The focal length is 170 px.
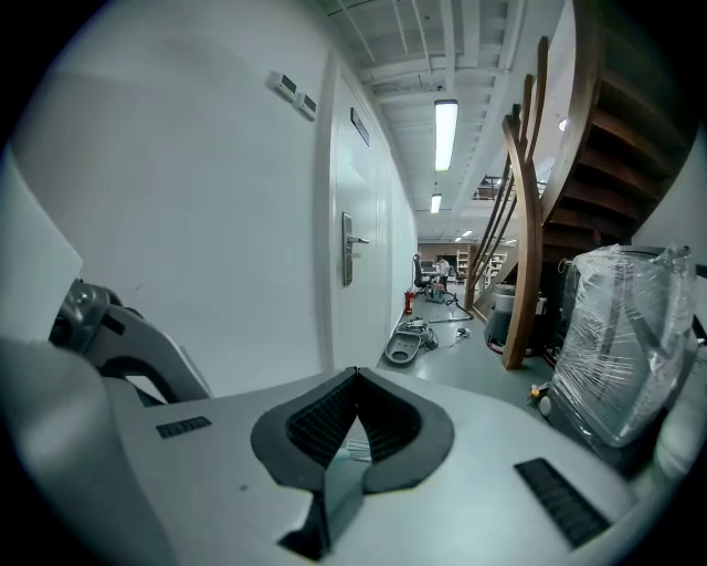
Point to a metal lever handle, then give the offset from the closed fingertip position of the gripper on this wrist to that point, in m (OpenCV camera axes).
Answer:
[350, 241], offset (-0.020, -0.276, 0.724)

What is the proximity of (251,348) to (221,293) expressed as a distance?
0.536 ft

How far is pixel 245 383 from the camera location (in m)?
0.350

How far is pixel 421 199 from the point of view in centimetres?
390.5

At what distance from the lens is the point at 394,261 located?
78.61 inches

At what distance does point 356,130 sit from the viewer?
837 mm

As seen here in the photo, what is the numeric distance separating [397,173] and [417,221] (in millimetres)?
2805

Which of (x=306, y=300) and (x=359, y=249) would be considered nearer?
(x=306, y=300)

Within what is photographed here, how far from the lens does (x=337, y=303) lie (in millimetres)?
724

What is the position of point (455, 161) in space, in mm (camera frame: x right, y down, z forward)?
(1737, -2156, 2262)

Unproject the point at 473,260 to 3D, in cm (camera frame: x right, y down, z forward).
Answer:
(238.5, -51.1, 296.9)

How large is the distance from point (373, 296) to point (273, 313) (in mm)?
931

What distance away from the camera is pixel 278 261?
0.455 meters

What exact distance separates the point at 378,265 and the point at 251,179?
43.99 inches

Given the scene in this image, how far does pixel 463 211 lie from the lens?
14.012 feet

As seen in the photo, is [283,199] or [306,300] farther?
[306,300]

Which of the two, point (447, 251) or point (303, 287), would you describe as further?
point (447, 251)

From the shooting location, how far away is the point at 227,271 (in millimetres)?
315
